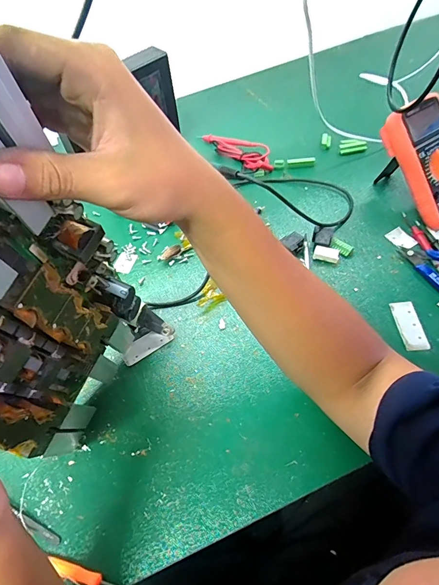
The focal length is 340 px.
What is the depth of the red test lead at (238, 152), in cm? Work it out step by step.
Endpoints: (201, 139), (270, 151)
Physical size ≈ 12.7 cm
Apparent size = √((270 − 201)² + (151 − 139)²) = 70 px
Distance from the camera = focal length × physical size ÷ apparent size = 340 × 12.7 ÷ 70 = 61.7 cm
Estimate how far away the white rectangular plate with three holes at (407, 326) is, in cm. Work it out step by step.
Endpoints: (399, 302), (419, 351)
Physical size ≈ 6.6 cm
Apparent size = √((419 − 399)² + (351 − 302)²) = 53 px
Distance from the camera = focal length × physical size ÷ apparent size = 340 × 6.6 ÷ 53 = 42.3 cm
